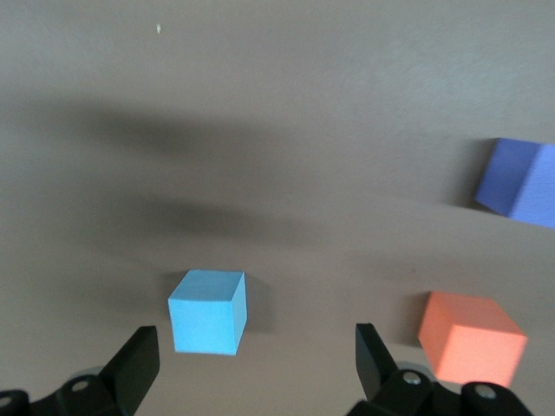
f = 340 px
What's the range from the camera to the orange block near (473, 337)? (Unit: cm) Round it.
29
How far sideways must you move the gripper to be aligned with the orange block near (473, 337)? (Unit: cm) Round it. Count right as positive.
18
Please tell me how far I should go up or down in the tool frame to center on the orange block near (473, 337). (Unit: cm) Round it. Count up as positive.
-7
